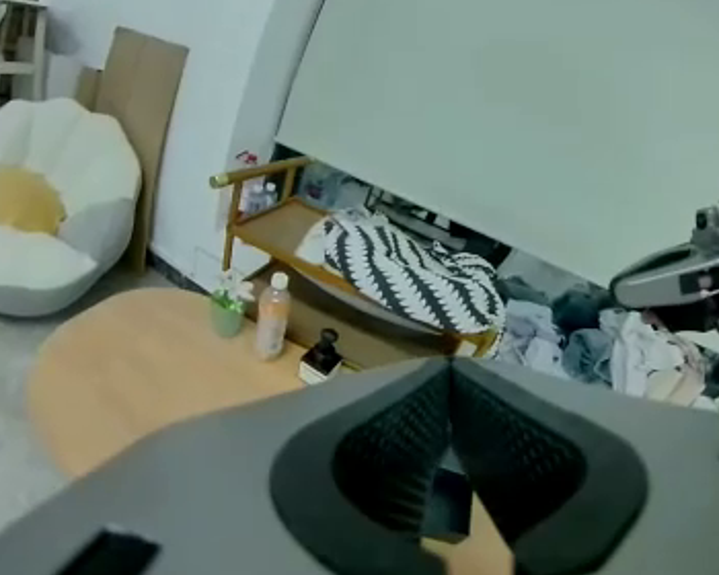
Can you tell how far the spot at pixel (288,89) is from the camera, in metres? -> 1.070
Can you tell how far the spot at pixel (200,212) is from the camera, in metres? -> 1.235
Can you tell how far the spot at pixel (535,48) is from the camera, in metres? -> 0.669
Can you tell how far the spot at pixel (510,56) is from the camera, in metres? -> 0.715
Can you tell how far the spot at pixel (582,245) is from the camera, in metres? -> 0.902
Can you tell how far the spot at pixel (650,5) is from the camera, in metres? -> 0.421
